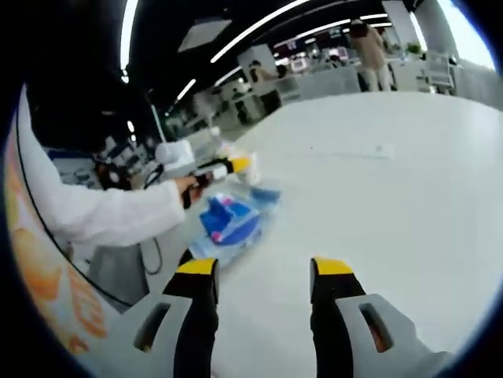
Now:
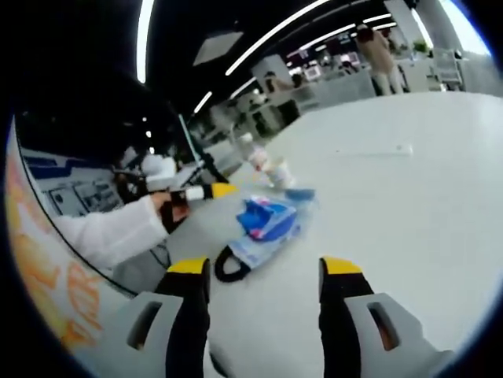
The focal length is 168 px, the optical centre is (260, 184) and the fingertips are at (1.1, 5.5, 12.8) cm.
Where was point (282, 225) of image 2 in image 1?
[243, 229]
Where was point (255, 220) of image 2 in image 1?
[217, 222]
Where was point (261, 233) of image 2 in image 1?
[221, 236]
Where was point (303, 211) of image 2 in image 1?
[267, 214]
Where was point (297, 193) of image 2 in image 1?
[262, 193]
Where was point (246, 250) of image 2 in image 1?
[205, 254]
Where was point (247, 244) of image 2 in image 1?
[207, 247]
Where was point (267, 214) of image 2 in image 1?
[228, 216]
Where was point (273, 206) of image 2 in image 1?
[234, 208]
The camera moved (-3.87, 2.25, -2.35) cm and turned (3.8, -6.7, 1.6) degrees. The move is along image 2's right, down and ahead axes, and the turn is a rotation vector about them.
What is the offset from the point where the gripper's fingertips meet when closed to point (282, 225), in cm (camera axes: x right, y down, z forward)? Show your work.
Match in image 1: (243, 229)
Lens distortion: too large to triangulate
Depth by eye ≈ 32.6 cm
Right of the camera ≈ 4.4 cm
Down from the camera ≈ 8.4 cm
From the fingertips = (right, down, depth) − fingertips = (4.4, 8.4, 32.6) − (1.1, 5.5, 12.8) = (3.3, 2.9, 19.8) cm
Between the fingers? no
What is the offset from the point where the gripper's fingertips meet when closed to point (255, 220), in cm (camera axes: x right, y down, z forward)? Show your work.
Match in image 1: (217, 222)
Lens distortion: too large to triangulate
Depth by eye ≈ 36.6 cm
Right of the camera ≈ -1.1 cm
Down from the camera ≈ 8.2 cm
From the fingertips = (right, down, depth) − fingertips = (-1.1, 8.2, 36.6) − (1.1, 5.5, 12.8) = (-2.2, 2.7, 23.8) cm
Between the fingers? no
